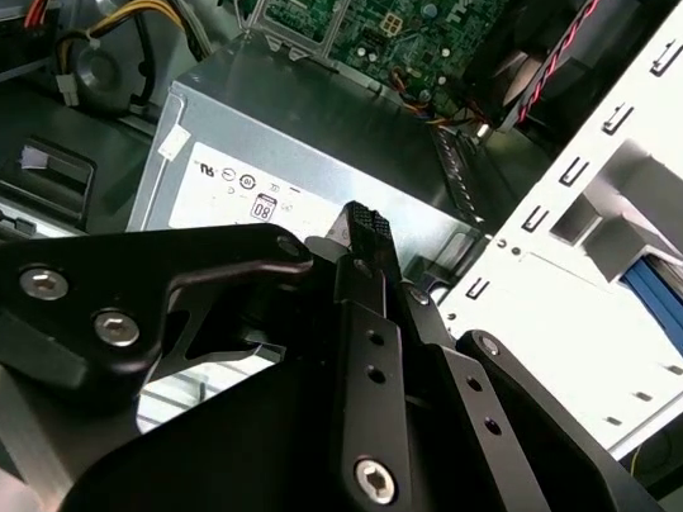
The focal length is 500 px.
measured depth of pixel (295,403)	8.1 cm.
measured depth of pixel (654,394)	47.8 cm.
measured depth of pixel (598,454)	9.3 cm.
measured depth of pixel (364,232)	14.8 cm.
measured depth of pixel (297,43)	29.2 cm.
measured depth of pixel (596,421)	49.9 cm.
